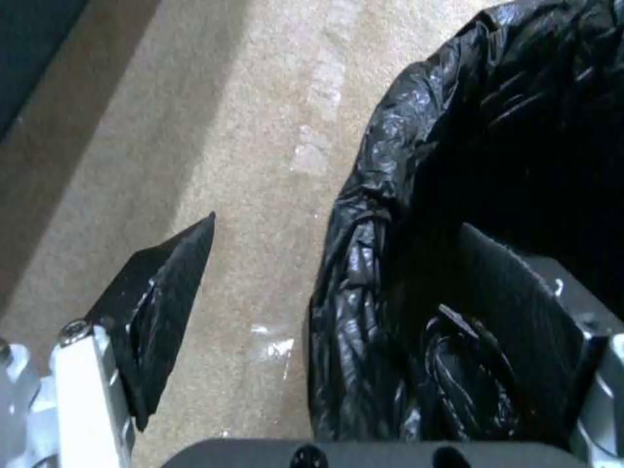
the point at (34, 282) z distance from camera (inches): 14.1
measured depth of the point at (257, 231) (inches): 15.8
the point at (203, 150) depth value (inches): 17.2
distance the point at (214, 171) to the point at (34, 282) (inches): 8.8
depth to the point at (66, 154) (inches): 16.4
